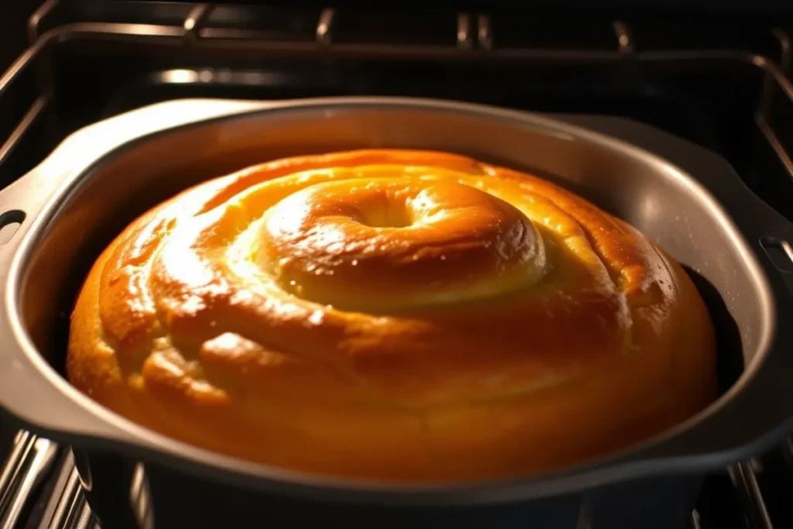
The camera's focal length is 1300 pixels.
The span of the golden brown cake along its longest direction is 8.9 in.
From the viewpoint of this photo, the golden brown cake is 17.6 in away.
